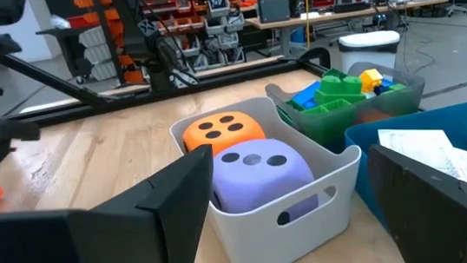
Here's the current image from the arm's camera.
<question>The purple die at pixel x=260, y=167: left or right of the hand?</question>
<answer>left</answer>
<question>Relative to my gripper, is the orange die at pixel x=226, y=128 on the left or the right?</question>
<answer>left</answer>
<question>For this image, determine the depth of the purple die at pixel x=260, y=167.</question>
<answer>235 mm</answer>
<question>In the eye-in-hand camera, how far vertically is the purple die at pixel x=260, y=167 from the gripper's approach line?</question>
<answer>74 mm down</answer>
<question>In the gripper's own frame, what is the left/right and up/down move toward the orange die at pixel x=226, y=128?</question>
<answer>55 mm left and 74 mm down</answer>
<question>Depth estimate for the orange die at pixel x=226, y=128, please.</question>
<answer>309 mm</answer>
